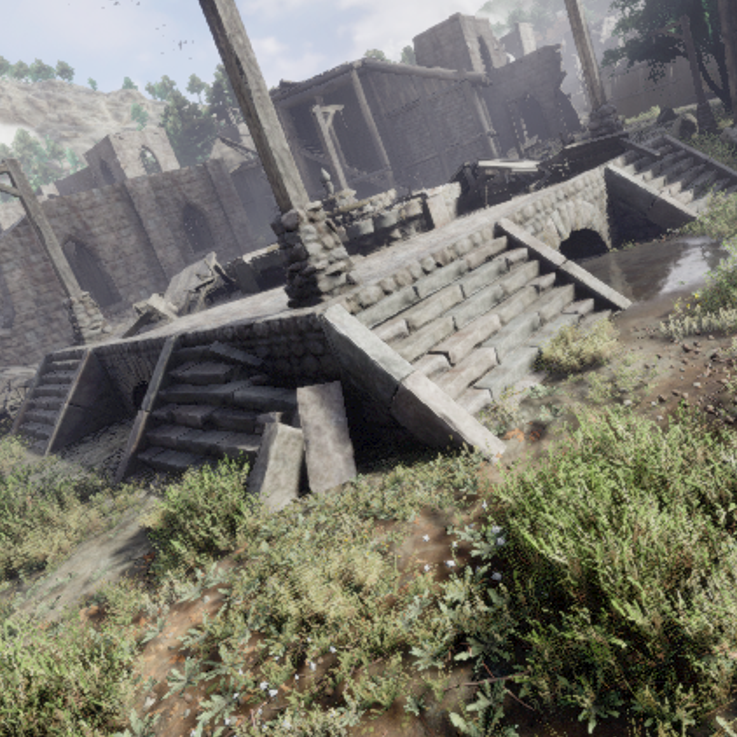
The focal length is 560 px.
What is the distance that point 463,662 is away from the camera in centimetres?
335

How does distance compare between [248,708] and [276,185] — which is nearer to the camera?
[248,708]

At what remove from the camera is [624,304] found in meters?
7.61

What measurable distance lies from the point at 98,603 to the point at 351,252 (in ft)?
25.5

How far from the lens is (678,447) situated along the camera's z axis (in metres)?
4.33

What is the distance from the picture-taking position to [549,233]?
928 centimetres

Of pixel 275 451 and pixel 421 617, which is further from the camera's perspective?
pixel 275 451

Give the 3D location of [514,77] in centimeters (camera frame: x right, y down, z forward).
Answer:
(1083, -2159, 3889)

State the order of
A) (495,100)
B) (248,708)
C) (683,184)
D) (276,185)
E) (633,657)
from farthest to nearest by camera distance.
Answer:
(495,100) > (683,184) > (276,185) > (248,708) > (633,657)

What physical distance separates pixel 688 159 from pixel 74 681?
1468 cm

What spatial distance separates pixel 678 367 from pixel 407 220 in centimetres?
717

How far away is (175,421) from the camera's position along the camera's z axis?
8.26 m

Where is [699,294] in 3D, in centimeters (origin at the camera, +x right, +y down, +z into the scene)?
(414, -94, 667)

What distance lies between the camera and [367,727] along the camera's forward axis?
3.18 metres

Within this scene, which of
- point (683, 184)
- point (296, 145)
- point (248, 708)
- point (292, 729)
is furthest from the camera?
point (296, 145)

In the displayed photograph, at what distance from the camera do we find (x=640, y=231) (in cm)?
1100

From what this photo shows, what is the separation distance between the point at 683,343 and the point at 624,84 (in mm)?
53155

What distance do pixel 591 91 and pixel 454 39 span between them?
103 feet

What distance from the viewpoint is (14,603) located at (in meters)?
6.02

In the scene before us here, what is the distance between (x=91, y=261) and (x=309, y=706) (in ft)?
101

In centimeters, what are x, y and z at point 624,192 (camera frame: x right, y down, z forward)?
(525, -362, 1085)

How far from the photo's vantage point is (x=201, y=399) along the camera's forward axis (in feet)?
25.4
